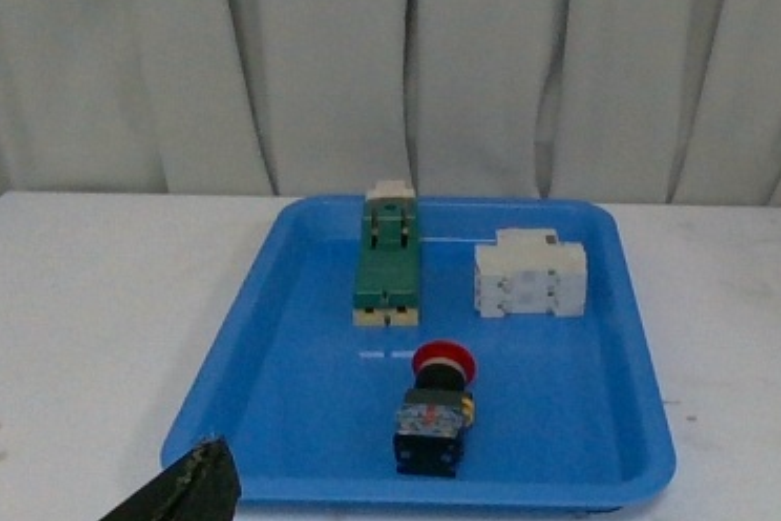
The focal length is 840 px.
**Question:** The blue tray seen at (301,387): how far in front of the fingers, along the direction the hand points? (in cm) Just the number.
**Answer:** 34.2

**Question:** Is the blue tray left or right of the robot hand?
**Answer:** left

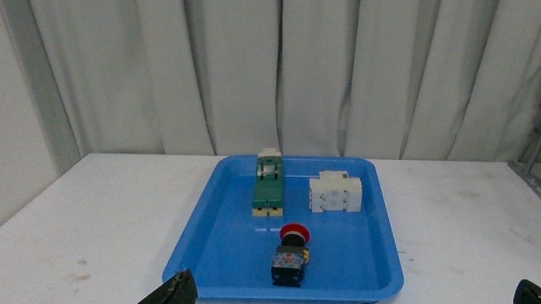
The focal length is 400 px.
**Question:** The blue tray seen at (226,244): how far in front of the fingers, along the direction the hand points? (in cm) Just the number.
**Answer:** 34.7

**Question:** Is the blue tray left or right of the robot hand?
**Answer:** left

